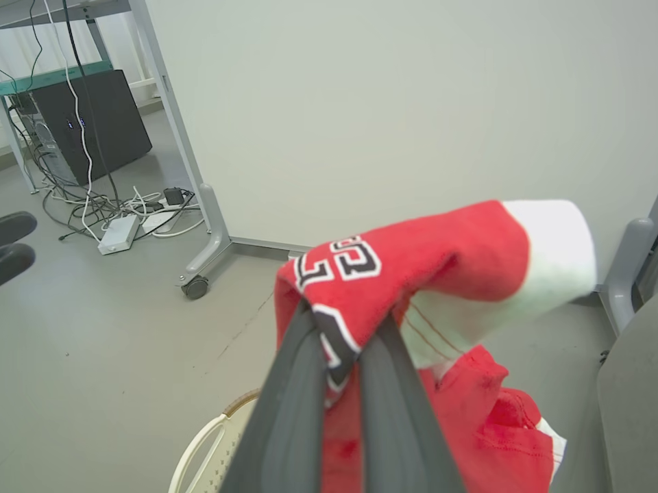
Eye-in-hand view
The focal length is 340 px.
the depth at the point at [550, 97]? 508 mm.
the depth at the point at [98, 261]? 1110 mm.
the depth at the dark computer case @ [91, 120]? 1680 mm.
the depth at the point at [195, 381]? 687 mm.
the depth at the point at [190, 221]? 1260 mm.
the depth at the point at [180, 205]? 1330 mm.
